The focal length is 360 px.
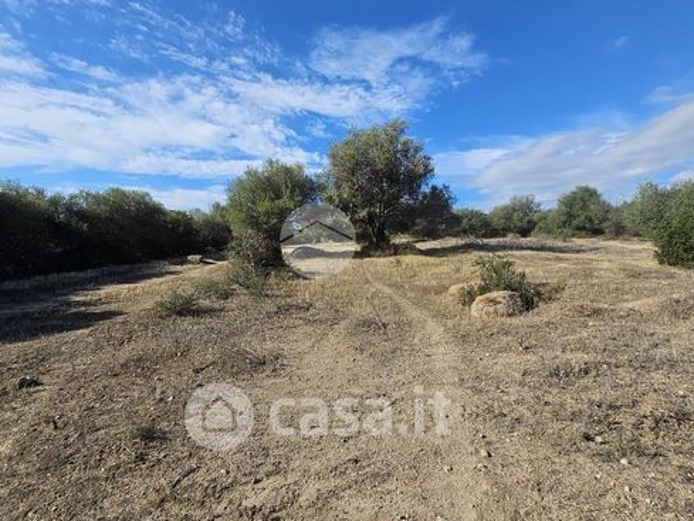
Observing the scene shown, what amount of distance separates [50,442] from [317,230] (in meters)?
14.8

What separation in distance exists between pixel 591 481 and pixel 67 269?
22134 millimetres

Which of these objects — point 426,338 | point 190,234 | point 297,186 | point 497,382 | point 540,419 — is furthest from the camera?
point 190,234

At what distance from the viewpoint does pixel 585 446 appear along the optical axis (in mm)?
3174

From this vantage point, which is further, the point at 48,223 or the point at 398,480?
the point at 48,223

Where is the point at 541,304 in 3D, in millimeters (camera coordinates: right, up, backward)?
(3809, -836, -7648)

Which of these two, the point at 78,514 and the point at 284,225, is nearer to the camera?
the point at 78,514

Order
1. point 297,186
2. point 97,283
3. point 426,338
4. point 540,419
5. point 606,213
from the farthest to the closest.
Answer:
point 606,213
point 297,186
point 97,283
point 426,338
point 540,419

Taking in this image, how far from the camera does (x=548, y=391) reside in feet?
13.6

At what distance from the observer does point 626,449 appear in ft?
10.2

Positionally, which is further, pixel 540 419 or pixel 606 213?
pixel 606 213

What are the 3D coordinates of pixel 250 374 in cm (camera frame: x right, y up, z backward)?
(-130, -148, -480)

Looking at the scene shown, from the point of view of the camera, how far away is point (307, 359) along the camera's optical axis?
5372mm

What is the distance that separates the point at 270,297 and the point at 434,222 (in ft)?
41.4

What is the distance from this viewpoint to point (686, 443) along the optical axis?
10.3 feet

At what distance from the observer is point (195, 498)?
2569mm

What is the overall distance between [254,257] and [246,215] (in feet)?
7.48

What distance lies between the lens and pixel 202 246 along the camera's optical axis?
28481 millimetres

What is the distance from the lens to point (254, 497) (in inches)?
104

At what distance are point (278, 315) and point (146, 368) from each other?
3172 mm

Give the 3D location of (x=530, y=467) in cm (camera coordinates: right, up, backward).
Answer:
(135, -154, -296)

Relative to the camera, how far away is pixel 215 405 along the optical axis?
3991 mm

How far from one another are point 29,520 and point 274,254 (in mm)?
11882
